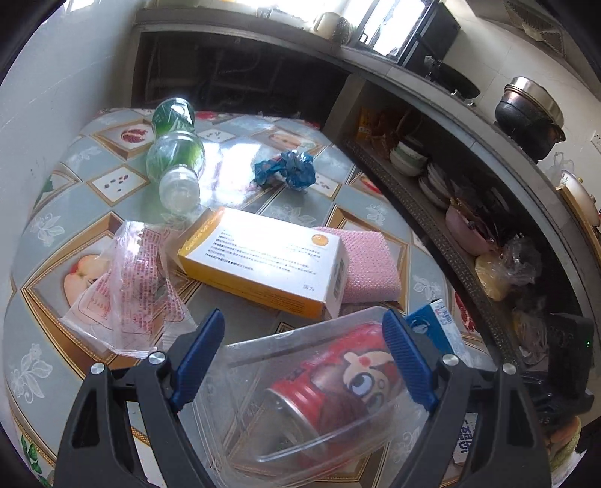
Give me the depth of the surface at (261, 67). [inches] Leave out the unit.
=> 38.6
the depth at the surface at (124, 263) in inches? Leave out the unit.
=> 5.1
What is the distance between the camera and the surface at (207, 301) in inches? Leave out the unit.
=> 6.9
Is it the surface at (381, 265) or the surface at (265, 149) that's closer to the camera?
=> surface at (381, 265)
